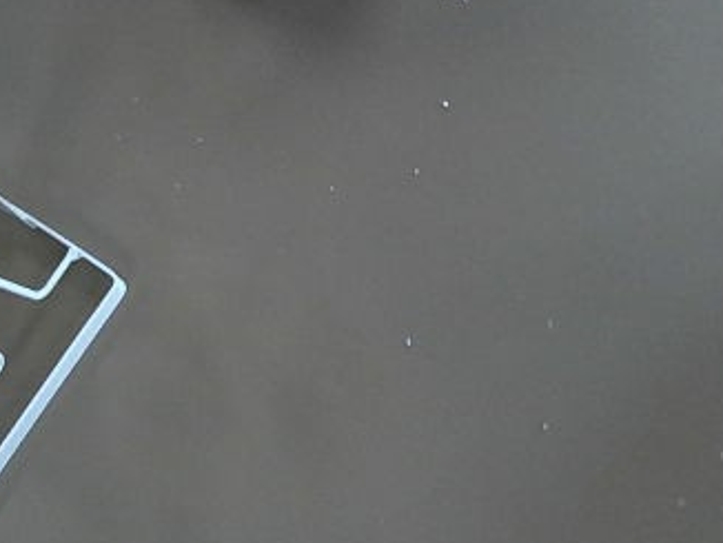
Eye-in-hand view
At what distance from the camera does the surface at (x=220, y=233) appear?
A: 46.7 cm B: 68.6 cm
A
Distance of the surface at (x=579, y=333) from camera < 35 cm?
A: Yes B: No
B
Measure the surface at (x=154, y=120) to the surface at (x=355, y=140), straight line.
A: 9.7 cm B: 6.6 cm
A
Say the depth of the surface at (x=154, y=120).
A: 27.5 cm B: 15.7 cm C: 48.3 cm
C
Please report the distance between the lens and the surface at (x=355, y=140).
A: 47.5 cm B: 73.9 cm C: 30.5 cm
A
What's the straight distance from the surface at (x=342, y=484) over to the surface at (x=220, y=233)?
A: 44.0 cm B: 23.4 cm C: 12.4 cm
C
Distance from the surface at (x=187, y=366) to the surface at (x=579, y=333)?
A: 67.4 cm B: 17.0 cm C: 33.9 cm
B
